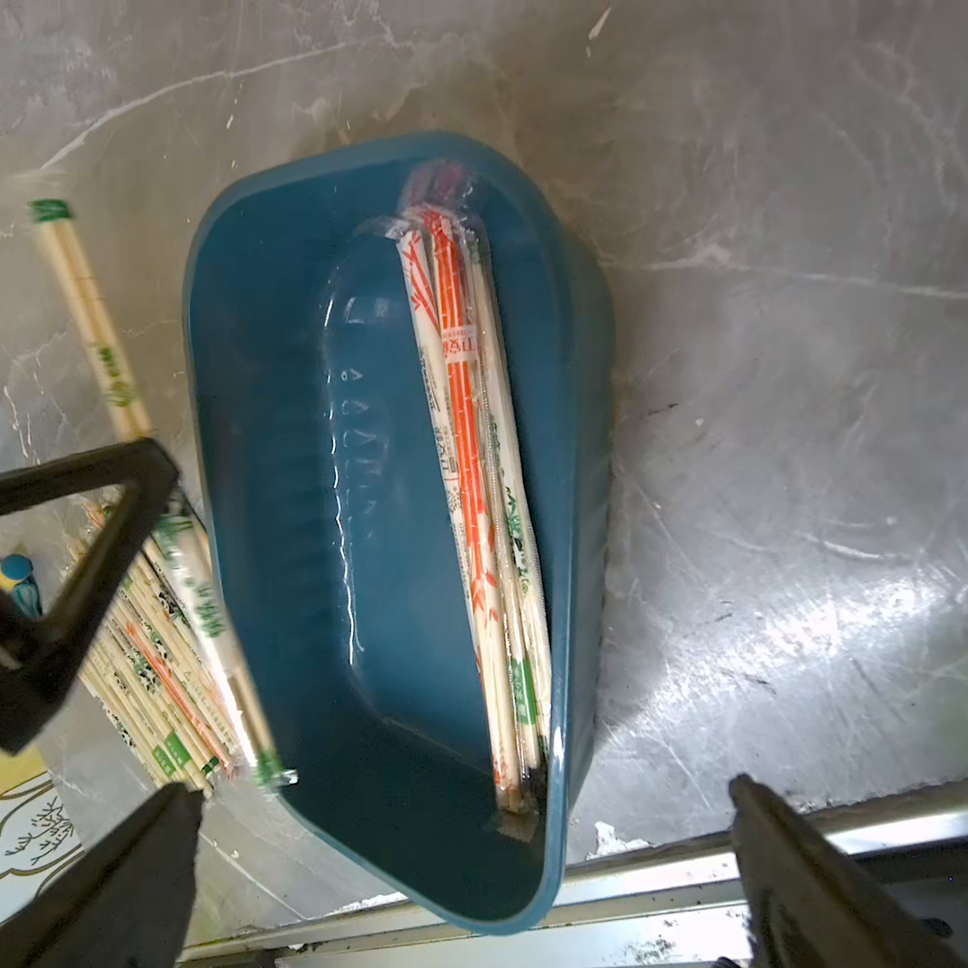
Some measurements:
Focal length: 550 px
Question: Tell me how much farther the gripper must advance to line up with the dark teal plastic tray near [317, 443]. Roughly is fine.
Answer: 180 millimeters

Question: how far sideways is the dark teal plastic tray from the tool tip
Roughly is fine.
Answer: 61 millimeters left

